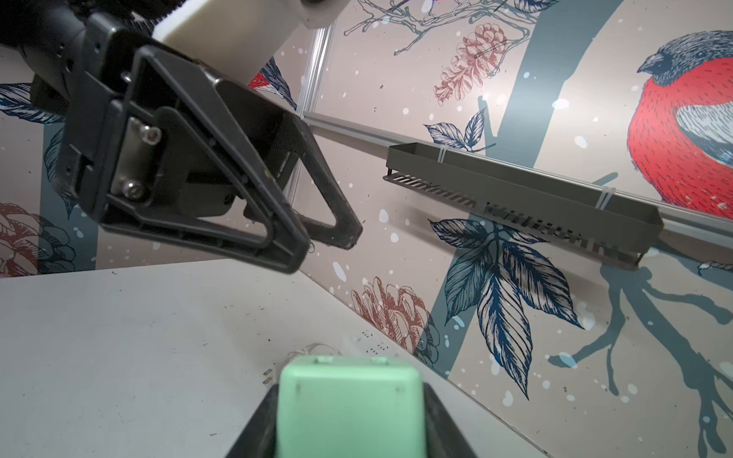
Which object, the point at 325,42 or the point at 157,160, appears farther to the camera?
the point at 325,42

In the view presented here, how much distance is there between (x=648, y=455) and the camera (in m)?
0.47

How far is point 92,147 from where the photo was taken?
100 mm

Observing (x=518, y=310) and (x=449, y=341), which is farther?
(x=449, y=341)

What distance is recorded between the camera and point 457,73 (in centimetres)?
65.3

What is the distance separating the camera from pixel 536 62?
572mm

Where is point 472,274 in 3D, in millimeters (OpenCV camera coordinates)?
(227, 93, 628)

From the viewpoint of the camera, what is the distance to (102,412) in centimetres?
31.3

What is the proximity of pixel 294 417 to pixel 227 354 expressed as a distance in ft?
1.53

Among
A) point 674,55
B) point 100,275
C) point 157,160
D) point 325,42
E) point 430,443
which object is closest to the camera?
point 430,443

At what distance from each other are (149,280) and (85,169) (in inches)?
23.13

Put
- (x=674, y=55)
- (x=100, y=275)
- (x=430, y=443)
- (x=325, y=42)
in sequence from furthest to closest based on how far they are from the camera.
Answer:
(x=325, y=42)
(x=100, y=275)
(x=674, y=55)
(x=430, y=443)

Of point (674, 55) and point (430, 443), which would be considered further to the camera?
point (674, 55)

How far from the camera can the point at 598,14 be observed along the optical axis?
0.52 meters

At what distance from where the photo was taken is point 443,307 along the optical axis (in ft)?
2.16

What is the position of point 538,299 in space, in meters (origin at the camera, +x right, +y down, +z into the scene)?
(0.326, 0.127, 0.562)

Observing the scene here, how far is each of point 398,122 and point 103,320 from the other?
699 millimetres

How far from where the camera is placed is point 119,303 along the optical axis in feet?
1.56

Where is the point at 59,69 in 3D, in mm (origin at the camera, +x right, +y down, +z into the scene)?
(-156, -76, 138)

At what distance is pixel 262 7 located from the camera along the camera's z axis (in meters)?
0.13

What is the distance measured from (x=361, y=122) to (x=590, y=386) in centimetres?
71.8

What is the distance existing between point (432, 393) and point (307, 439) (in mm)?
39

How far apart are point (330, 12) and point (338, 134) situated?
0.72 metres
